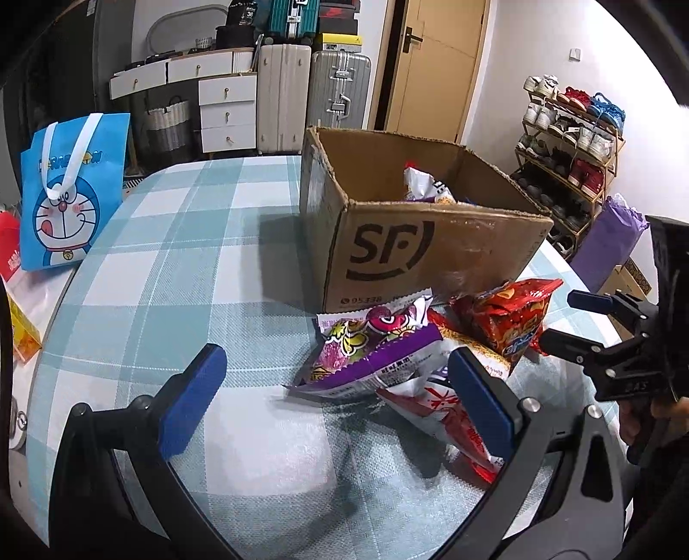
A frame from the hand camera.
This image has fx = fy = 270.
How far away does point (134,243) sit from the point where this was shot?
276 millimeters from the camera.

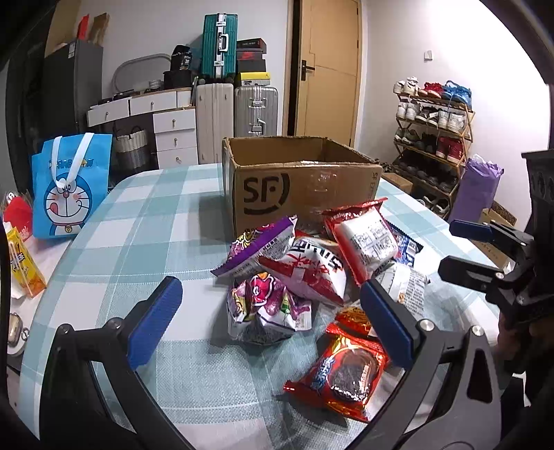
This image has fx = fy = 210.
How far away does point (374,146) sit from the point where this was shot?
2490 millimeters from the camera.

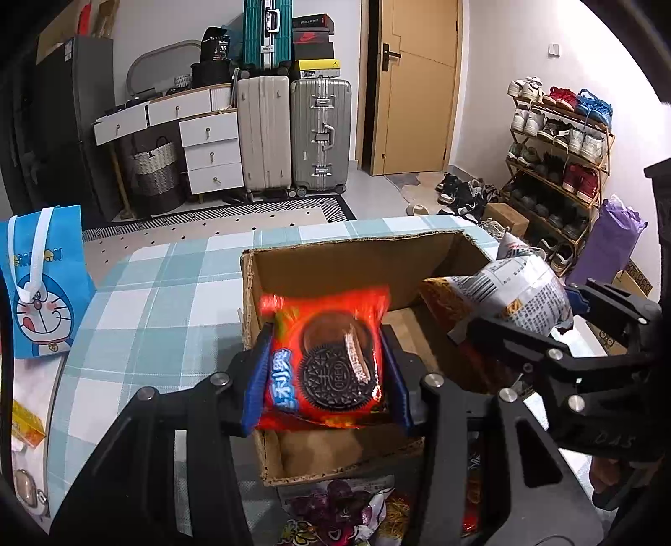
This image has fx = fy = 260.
How far away does point (365,167) sit from the point where this was shot?
2251 millimeters from the camera.

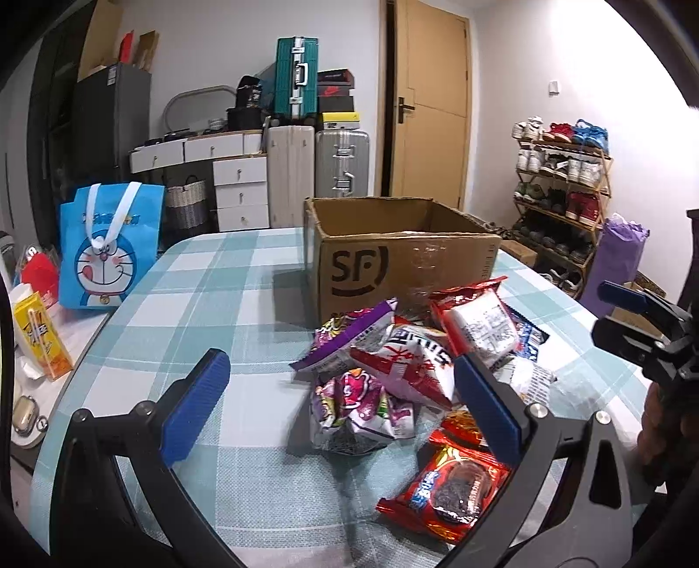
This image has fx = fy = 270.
How far away does point (457,57) sit from the point where this was shot?
1998 millimeters from the camera.

